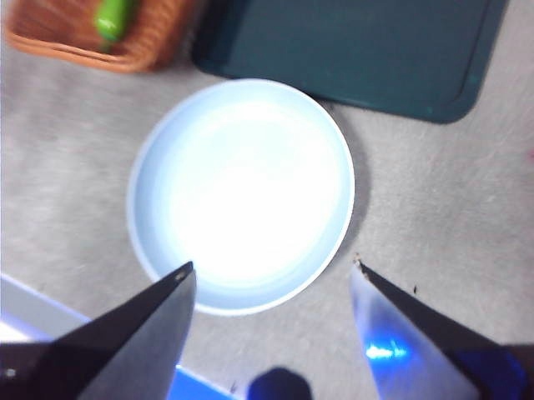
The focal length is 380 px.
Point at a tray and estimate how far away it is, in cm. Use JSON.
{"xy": [350, 50], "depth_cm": 33.1}
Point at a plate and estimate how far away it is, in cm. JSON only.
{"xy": [150, 242], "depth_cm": 34.4}
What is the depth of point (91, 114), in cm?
39.8
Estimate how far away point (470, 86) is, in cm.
29.6
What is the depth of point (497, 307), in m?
0.265
